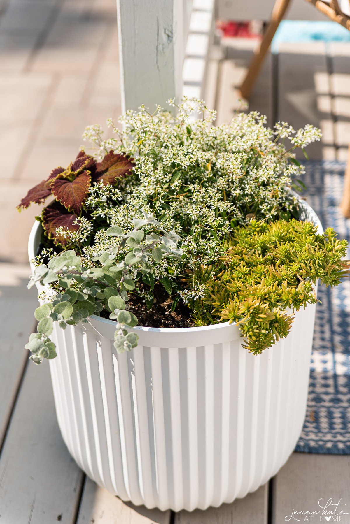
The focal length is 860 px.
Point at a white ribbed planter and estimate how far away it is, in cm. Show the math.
Location: (180, 407)
Endpoints: (56, 403), (304, 414)
Apparent size = sqrt((304 - 56)^2 + (414 - 403)^2) = 248 px
Actual size: about 35.1 cm
Distance from the camera = focal length * actual size / apparent size = 860 * 35.1 / 248 = 121.7 cm
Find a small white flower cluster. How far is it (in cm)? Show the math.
Location: (196, 177)
Endpoints: (89, 196), (318, 139)
Apparent size = sqrt((318 - 89)^2 + (196 - 139)^2) = 236 px
Actual size: about 34.9 cm
Distance from the camera = focal length * actual size / apparent size = 860 * 34.9 / 236 = 127.2 cm
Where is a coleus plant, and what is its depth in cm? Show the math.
Location: (73, 190)
Endpoints: (41, 218), (122, 153)
Apparent size = sqrt((122 - 41)^2 + (218 - 153)^2) = 104 px
Actual size: about 15.1 cm
Distance from the camera = focal length * actual size / apparent size = 860 * 15.1 / 104 = 124.9 cm
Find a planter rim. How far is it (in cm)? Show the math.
Location: (193, 330)
Endpoints: (42, 288), (321, 233)
Apparent size = sqrt((321 - 42)^2 + (288 - 233)^2) = 284 px
Actual size: about 37.8 cm
Distance from the camera = focal length * actual size / apparent size = 860 * 37.8 / 284 = 114.5 cm
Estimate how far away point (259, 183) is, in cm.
125.2
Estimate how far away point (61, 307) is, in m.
1.102
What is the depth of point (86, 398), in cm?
123.6
